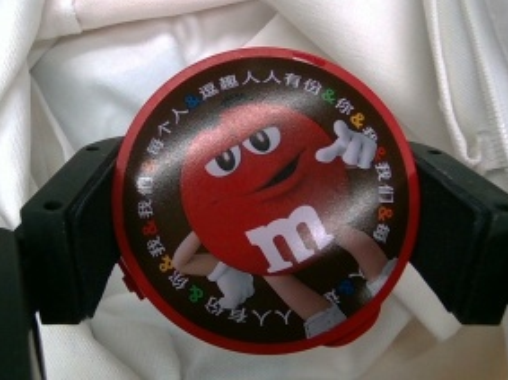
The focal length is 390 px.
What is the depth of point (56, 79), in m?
0.196
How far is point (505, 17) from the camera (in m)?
0.119
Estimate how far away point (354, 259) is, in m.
0.079
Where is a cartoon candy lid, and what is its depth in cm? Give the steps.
Pixel: (266, 192)
Opposite edges: (113, 200), (417, 200)
Size in pixels = 417 − 113 = 304 px
Actual size ≈ 6.3 cm
Distance from the camera = focal length × actual size / size in pixels = 390 × 6.3 / 304 = 8.1 cm
